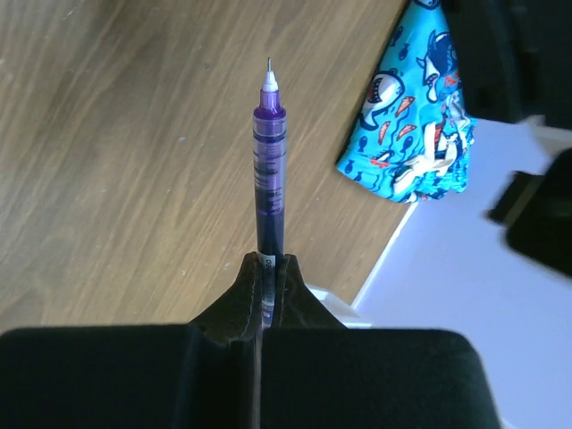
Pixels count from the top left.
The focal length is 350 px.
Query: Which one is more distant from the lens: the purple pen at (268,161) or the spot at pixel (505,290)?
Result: spot at pixel (505,290)
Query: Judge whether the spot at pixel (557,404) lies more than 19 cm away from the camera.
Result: Yes.
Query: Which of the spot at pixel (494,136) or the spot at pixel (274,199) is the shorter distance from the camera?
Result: spot at pixel (274,199)
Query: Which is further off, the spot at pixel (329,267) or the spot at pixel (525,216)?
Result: spot at pixel (329,267)
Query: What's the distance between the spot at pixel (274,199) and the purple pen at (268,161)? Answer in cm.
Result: 1.4
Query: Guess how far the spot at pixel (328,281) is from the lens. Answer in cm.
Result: 45.8
